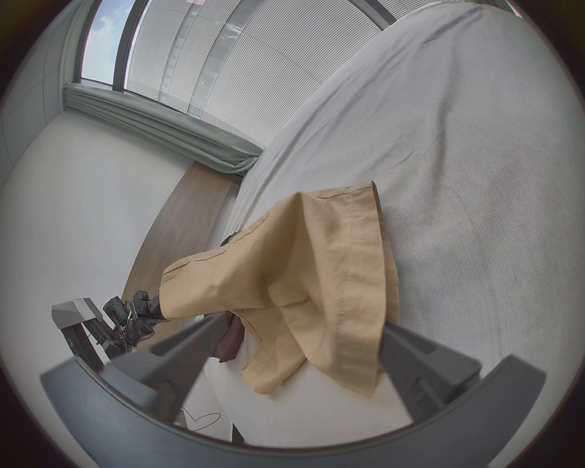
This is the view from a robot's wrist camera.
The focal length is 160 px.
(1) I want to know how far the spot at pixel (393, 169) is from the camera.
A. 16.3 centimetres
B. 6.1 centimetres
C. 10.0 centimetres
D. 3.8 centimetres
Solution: A
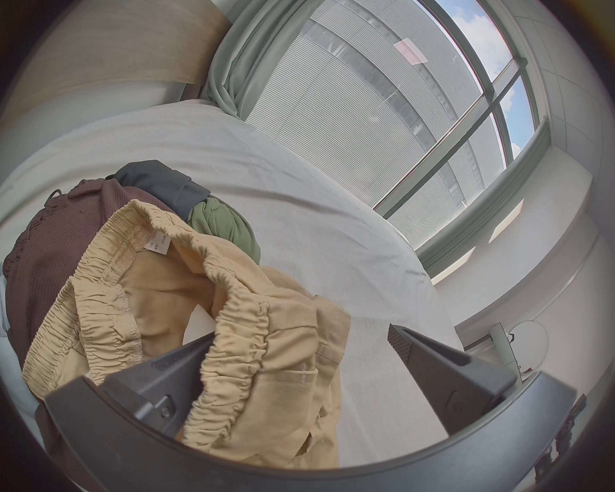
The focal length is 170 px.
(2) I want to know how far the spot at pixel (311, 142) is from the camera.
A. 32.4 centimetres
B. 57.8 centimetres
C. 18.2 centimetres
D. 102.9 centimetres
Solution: D
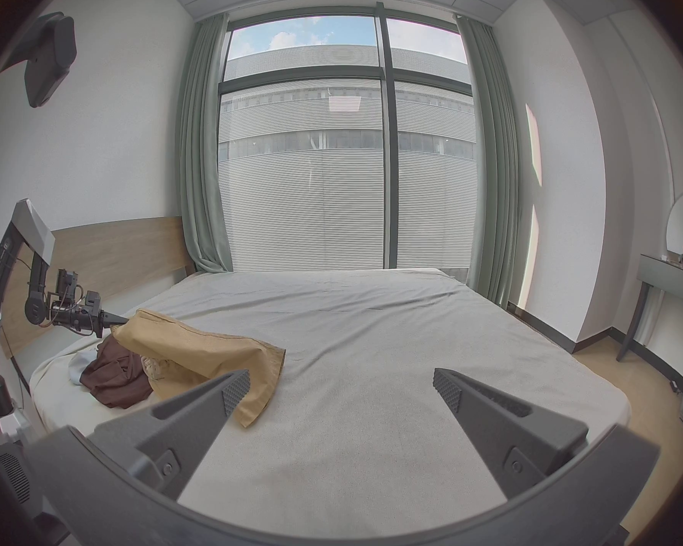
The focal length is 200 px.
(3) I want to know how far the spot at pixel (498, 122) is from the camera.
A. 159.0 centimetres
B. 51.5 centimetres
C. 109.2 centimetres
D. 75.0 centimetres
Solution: C
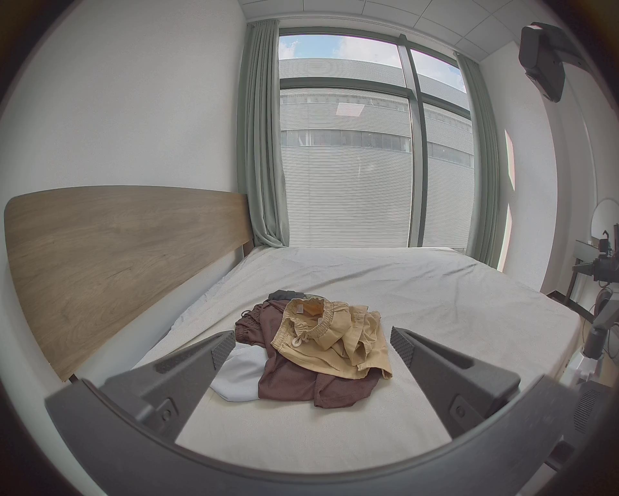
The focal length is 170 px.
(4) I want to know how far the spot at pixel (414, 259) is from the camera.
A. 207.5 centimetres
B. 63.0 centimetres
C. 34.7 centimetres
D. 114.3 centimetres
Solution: D
